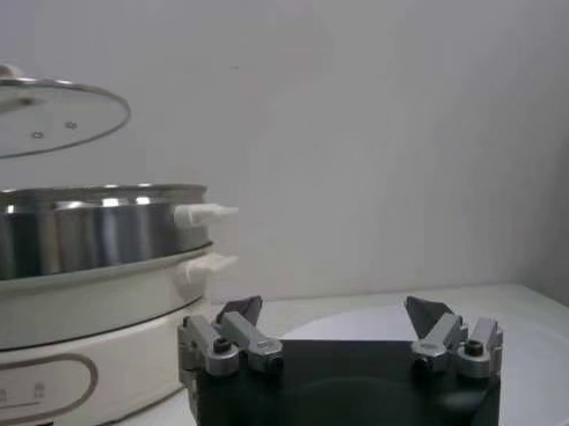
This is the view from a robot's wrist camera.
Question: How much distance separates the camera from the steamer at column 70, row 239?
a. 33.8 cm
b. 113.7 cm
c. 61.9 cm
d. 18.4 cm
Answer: a. 33.8 cm

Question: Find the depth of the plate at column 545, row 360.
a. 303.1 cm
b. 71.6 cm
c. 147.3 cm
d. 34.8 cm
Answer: d. 34.8 cm

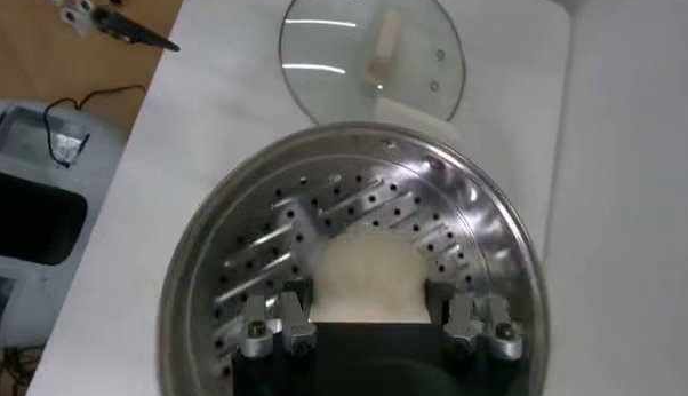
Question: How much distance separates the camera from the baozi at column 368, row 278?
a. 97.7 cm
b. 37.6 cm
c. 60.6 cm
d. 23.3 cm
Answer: d. 23.3 cm

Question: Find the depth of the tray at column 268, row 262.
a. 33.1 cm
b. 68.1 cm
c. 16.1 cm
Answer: a. 33.1 cm

